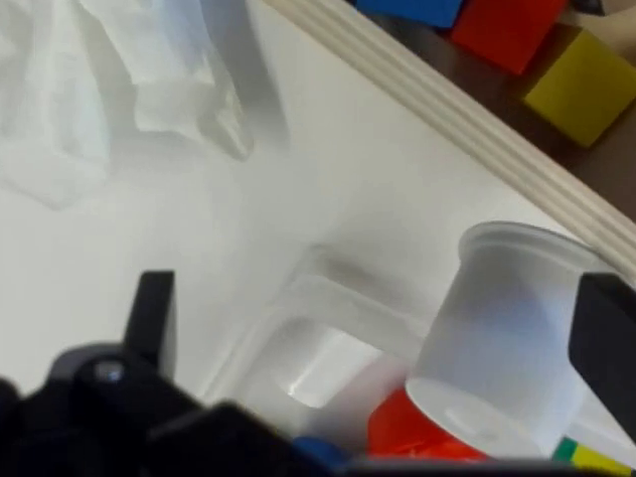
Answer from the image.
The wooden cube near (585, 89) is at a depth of 28.6 cm.
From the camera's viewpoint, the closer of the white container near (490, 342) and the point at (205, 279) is the white container near (490, 342).
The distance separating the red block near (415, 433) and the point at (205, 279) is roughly 11.2 cm.
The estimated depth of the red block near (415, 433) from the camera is 31.7 cm.
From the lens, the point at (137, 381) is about 11.1 cm away.
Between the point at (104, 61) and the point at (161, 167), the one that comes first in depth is the point at (104, 61).
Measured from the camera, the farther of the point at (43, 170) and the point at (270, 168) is the point at (270, 168).
